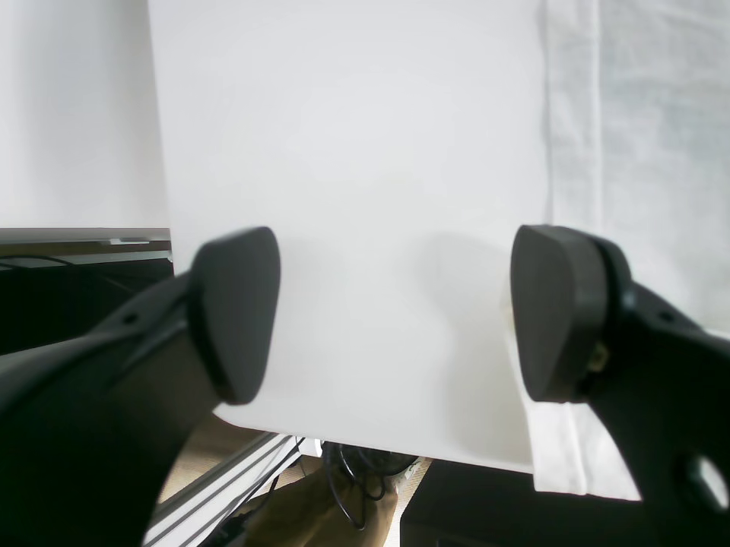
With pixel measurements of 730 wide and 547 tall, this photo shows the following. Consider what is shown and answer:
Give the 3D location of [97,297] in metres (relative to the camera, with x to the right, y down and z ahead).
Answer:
(-0.620, 0.057, 1.030)

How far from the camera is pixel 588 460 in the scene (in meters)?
0.186

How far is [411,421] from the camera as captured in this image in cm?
24.1

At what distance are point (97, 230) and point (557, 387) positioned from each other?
49.1 centimetres

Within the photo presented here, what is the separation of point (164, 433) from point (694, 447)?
3.51 inches

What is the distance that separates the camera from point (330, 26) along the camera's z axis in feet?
0.771

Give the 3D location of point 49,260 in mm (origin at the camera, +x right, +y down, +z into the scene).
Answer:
(-736, -31, 1042)

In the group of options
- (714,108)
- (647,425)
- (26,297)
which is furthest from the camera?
(26,297)

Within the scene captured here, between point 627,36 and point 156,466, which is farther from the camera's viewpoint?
point 627,36

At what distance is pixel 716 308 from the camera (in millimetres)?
163

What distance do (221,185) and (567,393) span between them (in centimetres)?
25.3

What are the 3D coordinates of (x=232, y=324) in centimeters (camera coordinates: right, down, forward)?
(-2.8, 1.1, 9.1)

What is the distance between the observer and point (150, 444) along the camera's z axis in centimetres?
7.5

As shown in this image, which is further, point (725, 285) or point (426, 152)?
point (426, 152)

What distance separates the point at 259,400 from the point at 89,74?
0.354 meters

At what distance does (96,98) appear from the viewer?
16.56 inches

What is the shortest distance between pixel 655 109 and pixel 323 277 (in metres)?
0.191

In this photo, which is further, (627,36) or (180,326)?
(627,36)

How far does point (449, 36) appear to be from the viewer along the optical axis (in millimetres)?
209

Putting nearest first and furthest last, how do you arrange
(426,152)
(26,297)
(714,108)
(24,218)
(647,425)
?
1. (647,425)
2. (714,108)
3. (426,152)
4. (24,218)
5. (26,297)

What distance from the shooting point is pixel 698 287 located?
16.6 cm

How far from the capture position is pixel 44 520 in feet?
0.192
